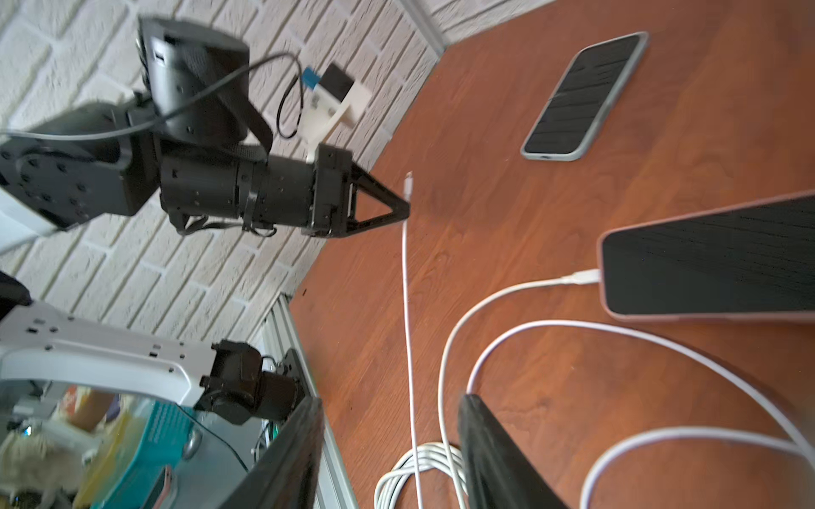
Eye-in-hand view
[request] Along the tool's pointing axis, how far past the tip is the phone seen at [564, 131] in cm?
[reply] approx. 28.3 centimetres
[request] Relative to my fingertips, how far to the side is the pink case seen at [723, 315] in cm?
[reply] right: 20.4 centimetres
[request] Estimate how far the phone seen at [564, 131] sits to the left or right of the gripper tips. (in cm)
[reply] right: 19.1 centimetres
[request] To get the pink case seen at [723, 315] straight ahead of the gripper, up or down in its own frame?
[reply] down
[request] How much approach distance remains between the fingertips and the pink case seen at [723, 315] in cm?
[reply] approx. 8.1 centimetres
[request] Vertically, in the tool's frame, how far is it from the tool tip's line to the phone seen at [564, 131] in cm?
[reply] up: 5.6 centimetres
